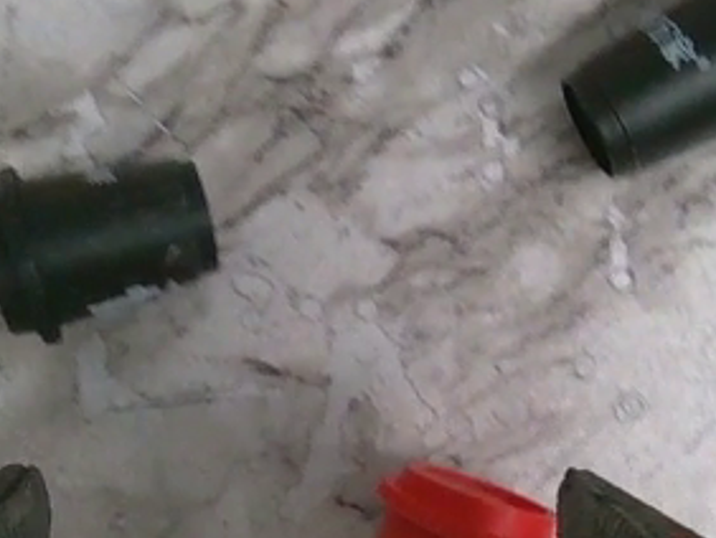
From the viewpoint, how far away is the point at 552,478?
205 mm

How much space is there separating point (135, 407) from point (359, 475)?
5.0 centimetres

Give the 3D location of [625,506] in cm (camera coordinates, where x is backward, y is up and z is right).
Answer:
(-12.4, -3.0, 3.3)

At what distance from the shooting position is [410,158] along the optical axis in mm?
222

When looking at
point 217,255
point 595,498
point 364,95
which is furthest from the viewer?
point 364,95

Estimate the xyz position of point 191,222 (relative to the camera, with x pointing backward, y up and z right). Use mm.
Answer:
(-196, 9, -33)

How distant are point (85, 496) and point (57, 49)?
10.2 centimetres

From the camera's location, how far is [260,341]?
213 millimetres

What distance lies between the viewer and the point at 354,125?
0.736 feet

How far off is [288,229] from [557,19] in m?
0.076

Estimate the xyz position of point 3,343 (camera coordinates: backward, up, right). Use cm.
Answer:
(-21.4, -1.6, -7.8)

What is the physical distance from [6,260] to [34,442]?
0.153 feet

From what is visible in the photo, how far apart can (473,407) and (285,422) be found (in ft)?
0.130

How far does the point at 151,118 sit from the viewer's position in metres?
0.226

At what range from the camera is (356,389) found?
0.210 meters

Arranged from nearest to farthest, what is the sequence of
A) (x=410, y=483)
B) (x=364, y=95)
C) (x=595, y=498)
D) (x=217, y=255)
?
1. (x=595, y=498)
2. (x=410, y=483)
3. (x=217, y=255)
4. (x=364, y=95)

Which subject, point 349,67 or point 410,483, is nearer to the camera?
point 410,483

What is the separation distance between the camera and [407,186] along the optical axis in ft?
0.724

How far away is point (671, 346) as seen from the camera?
211mm

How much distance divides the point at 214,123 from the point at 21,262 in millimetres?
61

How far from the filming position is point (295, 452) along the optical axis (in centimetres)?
20.7

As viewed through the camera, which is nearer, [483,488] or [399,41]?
[483,488]
